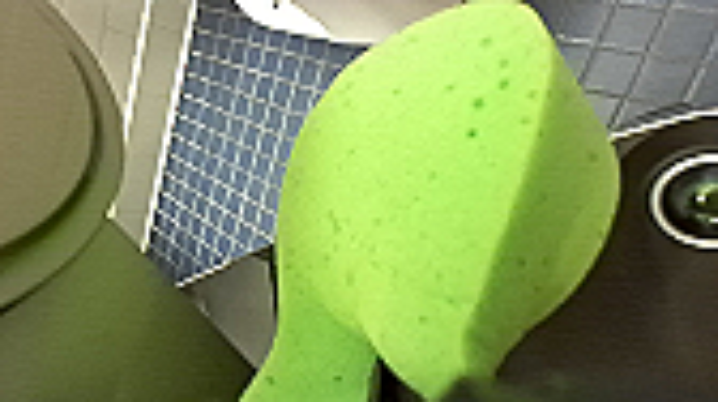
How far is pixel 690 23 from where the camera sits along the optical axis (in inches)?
16.20

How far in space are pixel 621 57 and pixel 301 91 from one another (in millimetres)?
509

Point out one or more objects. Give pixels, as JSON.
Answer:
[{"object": "bright green sponge", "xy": [450, 203]}]

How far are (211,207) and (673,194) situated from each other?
0.84m

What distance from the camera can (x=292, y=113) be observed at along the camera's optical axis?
742 mm

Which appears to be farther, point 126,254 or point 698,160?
point 698,160

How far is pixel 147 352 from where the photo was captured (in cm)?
14.2

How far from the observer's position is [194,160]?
90.7cm

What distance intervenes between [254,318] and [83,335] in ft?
1.00

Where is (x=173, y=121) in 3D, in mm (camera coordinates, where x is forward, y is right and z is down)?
(944, -446, -209)

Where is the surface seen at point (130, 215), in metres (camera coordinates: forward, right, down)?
(0.962, -0.565, 0.030)

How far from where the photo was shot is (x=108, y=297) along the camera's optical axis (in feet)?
0.45

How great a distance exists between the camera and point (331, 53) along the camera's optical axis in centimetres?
69.1

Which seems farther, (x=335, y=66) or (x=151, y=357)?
(x=335, y=66)

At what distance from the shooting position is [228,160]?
0.84 metres

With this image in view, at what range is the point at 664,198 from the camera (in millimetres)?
218

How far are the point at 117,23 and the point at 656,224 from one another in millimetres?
973

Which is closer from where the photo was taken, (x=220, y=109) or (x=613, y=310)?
(x=613, y=310)
